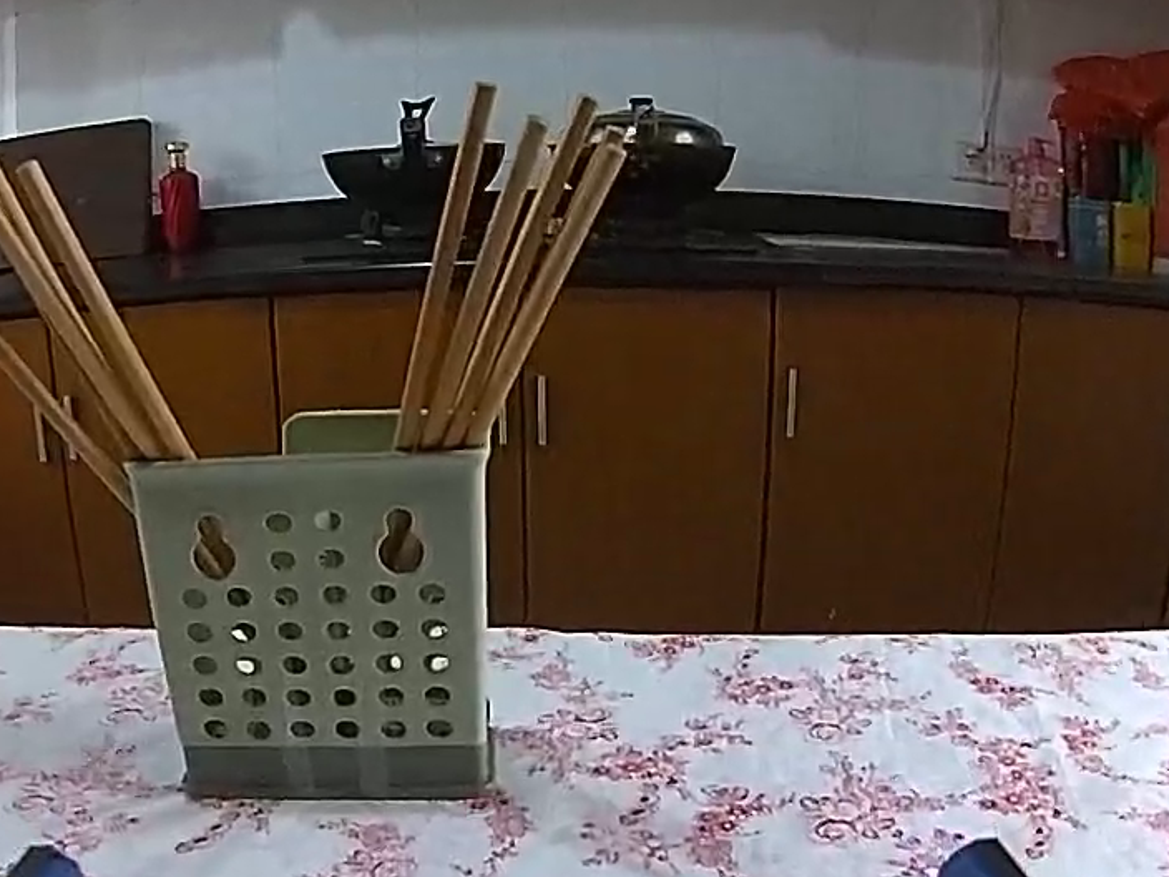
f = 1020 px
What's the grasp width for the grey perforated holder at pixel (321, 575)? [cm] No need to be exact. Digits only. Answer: 12
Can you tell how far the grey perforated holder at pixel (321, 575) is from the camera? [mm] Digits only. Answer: 359
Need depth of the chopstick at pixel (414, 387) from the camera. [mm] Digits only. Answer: 335
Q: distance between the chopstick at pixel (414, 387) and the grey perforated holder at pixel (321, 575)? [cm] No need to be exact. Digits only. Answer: 8
